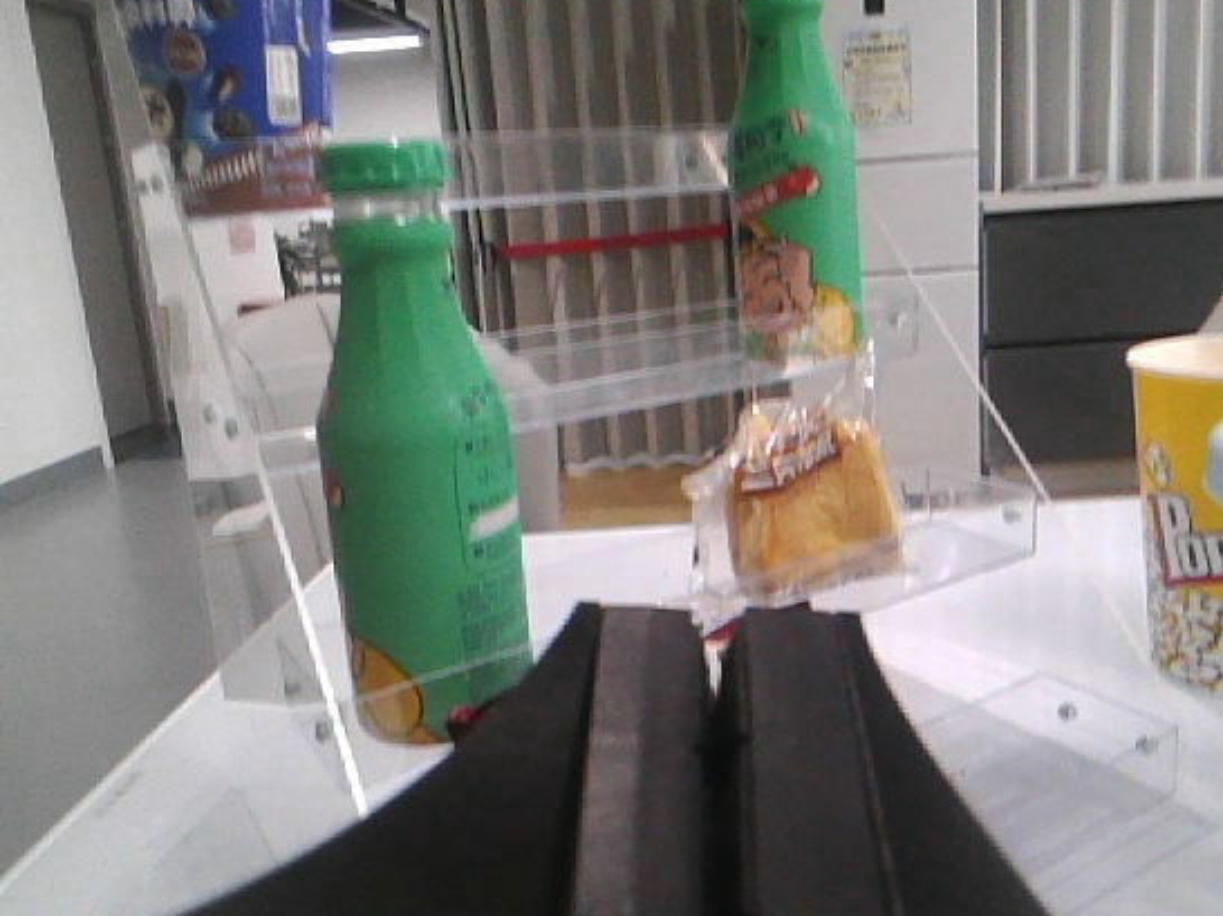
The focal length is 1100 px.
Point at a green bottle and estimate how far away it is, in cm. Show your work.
Position in the image: (415, 440)
Opposite edges: (322, 451), (508, 428)
Size in pixels = √((508 - 322)² + (451 - 428)²) = 187 px
Real size ≈ 6.2 cm
Distance from the camera = focal length × real size / size in pixels = 1100 × 6.2 / 187 = 36.5 cm
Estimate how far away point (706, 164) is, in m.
0.596
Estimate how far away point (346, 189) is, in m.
0.353
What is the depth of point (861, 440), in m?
0.490
